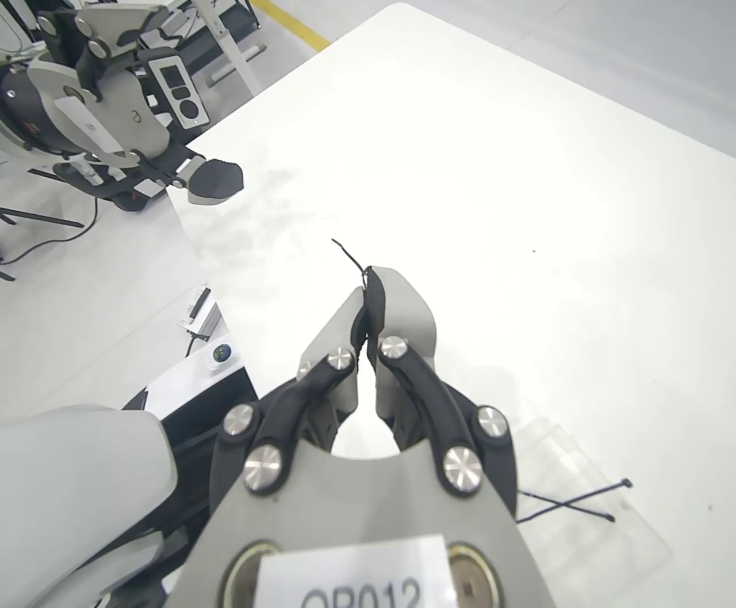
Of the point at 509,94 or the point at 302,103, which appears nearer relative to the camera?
the point at 509,94

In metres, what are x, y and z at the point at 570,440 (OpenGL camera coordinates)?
(0.169, -0.144, -0.237)

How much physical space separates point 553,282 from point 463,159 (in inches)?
7.86

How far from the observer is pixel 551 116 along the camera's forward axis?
341mm

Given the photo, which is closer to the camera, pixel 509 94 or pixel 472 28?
pixel 509 94

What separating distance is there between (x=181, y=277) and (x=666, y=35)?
7.490ft

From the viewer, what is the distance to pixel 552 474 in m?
0.232

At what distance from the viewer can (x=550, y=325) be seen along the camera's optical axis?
27.0cm

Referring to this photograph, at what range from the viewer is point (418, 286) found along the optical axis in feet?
1.029

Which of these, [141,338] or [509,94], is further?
[141,338]

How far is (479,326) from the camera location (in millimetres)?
285

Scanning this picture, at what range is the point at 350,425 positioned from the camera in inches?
10.97

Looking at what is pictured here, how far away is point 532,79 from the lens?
14.29 inches

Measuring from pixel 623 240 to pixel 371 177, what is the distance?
314 mm

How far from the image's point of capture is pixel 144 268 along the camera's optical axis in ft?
3.824

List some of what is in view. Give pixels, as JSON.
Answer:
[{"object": "zip tie", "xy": [348, 255]}, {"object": "clear tray", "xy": [575, 476]}]

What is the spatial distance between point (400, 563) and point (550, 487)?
0.884 feet

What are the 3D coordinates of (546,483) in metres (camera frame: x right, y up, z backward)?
(0.143, -0.179, -0.231)
